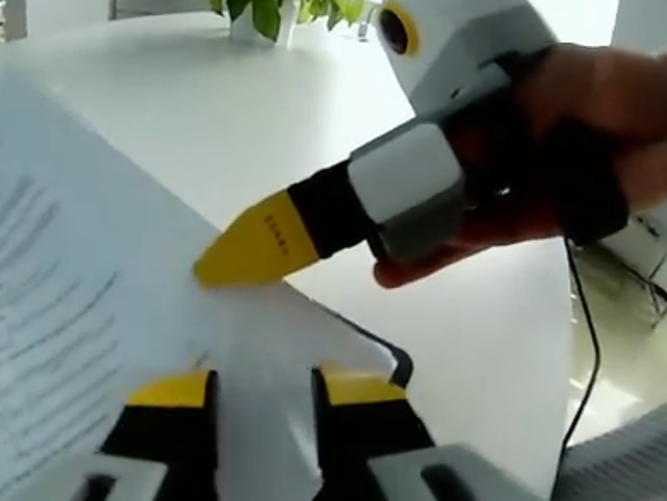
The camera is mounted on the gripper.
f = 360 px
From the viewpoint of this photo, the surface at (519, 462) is 12.8 cm away.
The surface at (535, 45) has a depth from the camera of 10.9 cm.
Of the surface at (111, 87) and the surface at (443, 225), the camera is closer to the surface at (443, 225).
